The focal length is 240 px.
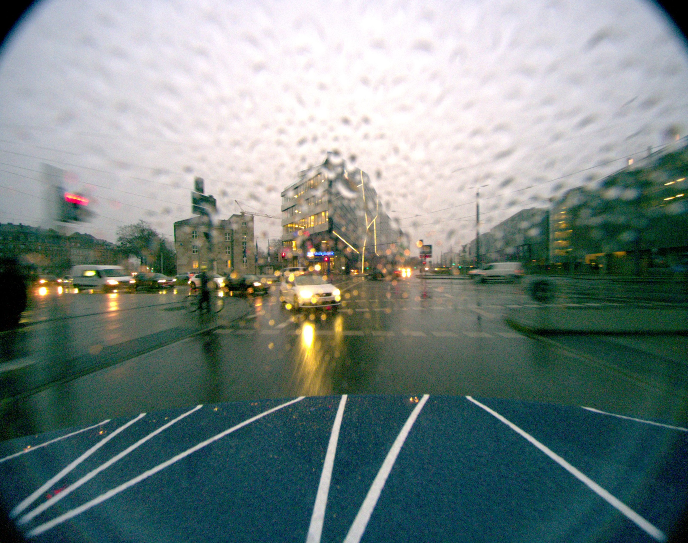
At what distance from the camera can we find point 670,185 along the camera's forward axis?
5240 cm

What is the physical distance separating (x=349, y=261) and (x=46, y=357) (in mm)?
46216

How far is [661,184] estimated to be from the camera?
5207cm

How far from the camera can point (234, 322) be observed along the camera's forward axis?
834 cm

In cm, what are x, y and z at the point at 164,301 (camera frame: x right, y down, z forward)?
(-1020, 154, 1363)

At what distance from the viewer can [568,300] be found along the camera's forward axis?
34.8ft

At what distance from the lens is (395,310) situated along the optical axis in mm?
9554

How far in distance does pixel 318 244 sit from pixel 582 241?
80162mm

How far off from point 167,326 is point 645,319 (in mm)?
13544

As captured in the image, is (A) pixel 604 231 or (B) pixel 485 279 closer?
(B) pixel 485 279

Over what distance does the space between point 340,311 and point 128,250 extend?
83123mm

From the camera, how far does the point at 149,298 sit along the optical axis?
15.1 m

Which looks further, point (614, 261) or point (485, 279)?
point (614, 261)

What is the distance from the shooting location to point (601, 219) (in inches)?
2507

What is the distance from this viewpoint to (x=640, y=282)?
1897 cm

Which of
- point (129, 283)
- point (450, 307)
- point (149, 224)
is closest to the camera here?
point (450, 307)

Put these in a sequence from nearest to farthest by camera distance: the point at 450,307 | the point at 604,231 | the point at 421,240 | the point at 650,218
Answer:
1. the point at 450,307
2. the point at 421,240
3. the point at 650,218
4. the point at 604,231

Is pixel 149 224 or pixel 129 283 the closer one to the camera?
pixel 129 283

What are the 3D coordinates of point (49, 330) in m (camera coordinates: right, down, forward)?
(-5.09, 0.97, 4.16)

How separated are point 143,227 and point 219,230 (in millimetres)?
30264

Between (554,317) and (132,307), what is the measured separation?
16.7 metres

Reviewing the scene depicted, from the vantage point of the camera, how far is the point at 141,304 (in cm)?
1246

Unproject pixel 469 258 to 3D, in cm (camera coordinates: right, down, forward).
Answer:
(2221, -282, 4337)
